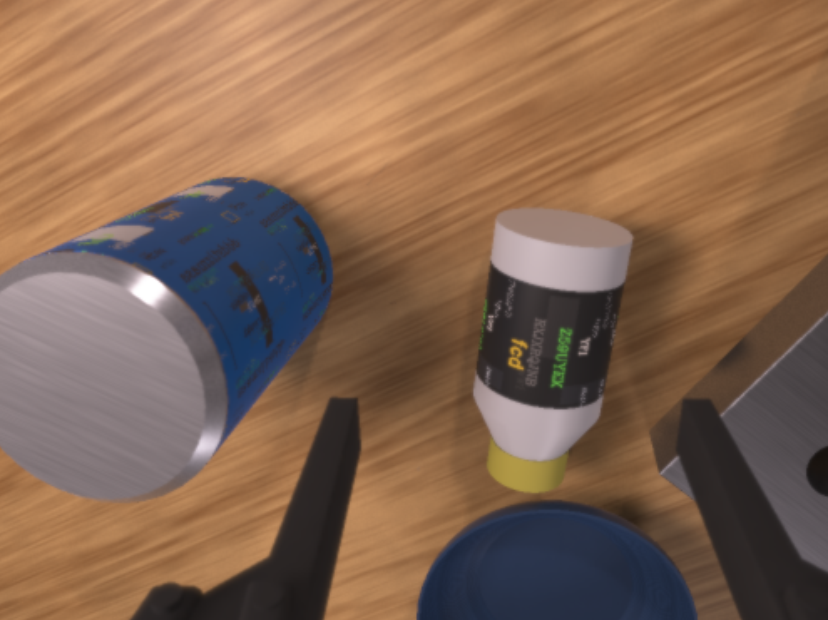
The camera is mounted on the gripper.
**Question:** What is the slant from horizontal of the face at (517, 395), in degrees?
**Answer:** Roughly 19 deg.

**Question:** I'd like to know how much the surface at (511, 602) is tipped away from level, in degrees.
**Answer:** Roughly 0 deg.

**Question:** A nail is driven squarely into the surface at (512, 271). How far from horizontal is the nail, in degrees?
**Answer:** Roughly 49 deg.

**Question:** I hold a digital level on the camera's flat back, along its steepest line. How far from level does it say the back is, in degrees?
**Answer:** Roughly 24 deg.

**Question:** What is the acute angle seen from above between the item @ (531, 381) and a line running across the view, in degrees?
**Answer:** Roughly 85 deg.

